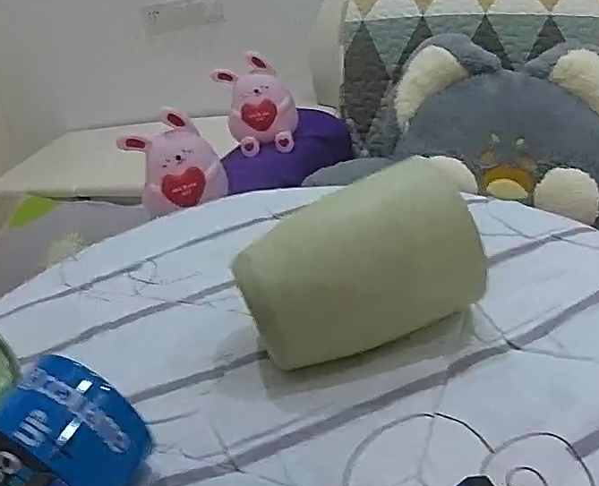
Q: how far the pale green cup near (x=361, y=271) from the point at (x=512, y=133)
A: 60.1 centimetres
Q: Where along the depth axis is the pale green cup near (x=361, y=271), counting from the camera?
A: 23.4 centimetres
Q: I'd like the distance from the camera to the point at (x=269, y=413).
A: 23.9 centimetres
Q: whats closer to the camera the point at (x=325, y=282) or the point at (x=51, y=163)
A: the point at (x=325, y=282)
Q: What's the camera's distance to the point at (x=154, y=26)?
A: 137.6 centimetres
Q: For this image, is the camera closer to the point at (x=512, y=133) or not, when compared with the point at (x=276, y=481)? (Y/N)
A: N
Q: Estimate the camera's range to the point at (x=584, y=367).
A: 22.3 centimetres
